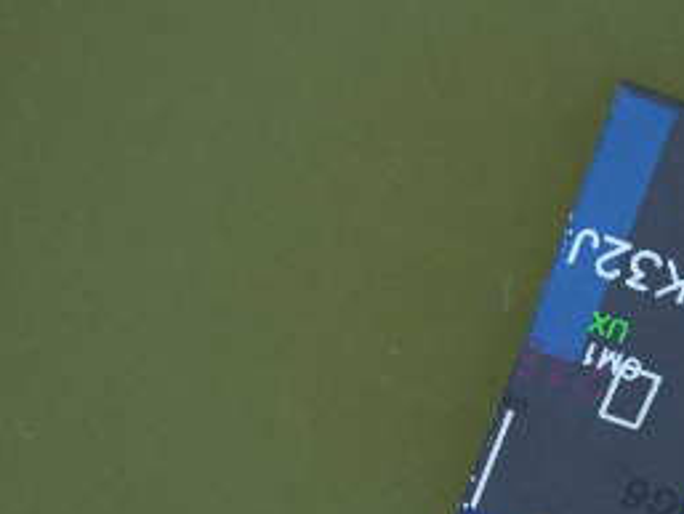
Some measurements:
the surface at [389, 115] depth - 15 centimeters
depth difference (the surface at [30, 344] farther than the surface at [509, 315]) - 3 centimeters
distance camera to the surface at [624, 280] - 14 centimeters
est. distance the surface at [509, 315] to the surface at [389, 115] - 4 centimeters
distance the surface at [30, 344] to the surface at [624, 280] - 13 centimeters
